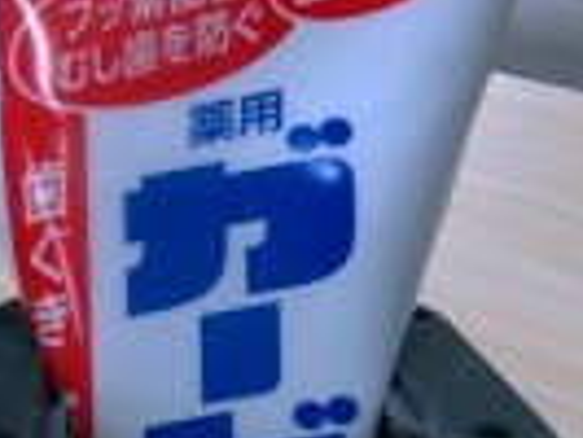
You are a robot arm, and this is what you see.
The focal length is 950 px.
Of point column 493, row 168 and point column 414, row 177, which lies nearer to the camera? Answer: point column 414, row 177
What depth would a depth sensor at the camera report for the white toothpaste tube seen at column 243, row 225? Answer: 81 mm
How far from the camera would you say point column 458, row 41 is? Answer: 83 mm
